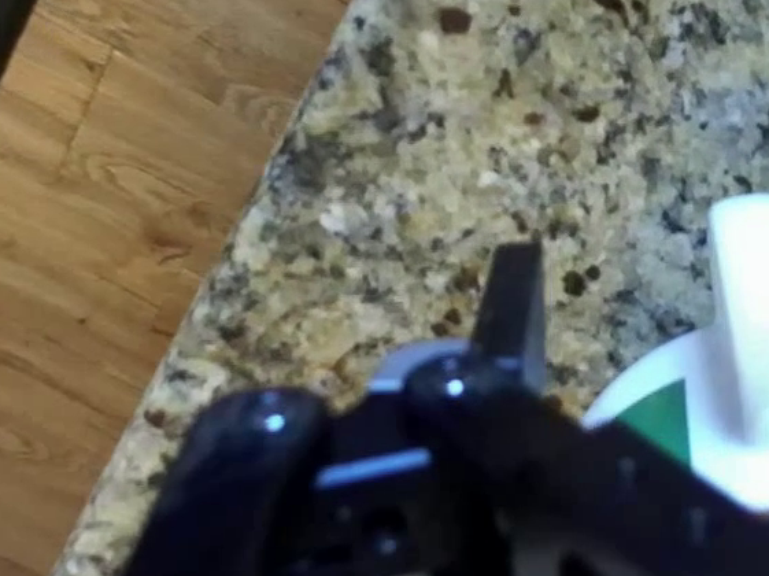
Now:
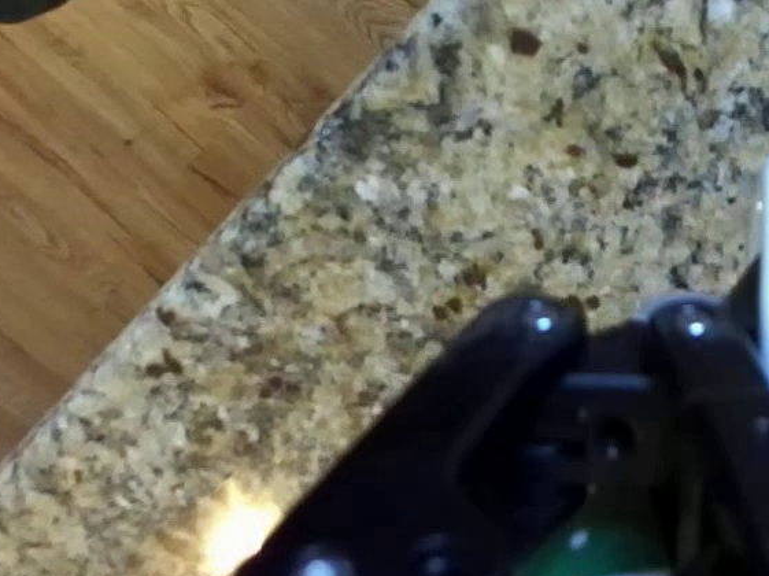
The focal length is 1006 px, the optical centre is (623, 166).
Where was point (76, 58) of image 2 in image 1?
[7, 250]
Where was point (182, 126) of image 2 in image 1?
[134, 289]
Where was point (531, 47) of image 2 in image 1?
[462, 23]
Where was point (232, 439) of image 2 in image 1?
hidden
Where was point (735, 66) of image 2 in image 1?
out of view
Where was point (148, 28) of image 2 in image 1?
[75, 199]
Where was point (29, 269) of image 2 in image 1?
[9, 479]
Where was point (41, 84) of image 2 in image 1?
out of view
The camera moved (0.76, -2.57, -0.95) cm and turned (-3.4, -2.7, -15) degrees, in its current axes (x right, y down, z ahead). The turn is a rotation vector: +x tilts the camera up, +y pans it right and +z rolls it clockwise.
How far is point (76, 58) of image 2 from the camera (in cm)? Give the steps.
In image 1: (7, 250)
Lens distortion: small
Corrected for the turn = (7, 250) rotated by (3.4, 2.7, 15) degrees = (76, 37)
Shift in y = 37 - 58 = -21 px
Pixels from centre = 37 - 166 = -129 px
Depth = (focal length × move down - pixels from centre × move ahead) / shift = (1006 × (-2.57) - (-129) × (-0.95)) / (-21) = (-2585.42 - 122.55) / (-21) = -2707.97 / (-21) = 129.0 cm
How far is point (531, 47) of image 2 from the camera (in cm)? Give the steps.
In image 1: (462, 23)
Lens distortion: small
Corrected for the turn = (462, 23) rotated by (3.4, 2.7, 15) degrees = (559, -68)
Shift in y = -68 - 47 = -115 px
Pixels from centre = -68 - 166 = -234 px
Depth = (focal length × move down - pixels from centre × move ahead) / shift = (1006 × (-2.57) - (-234) × (-0.95)) / (-115) = (-2585.42 - 222.3) / (-115) = -2807.72 / (-115) = 24.4 cm
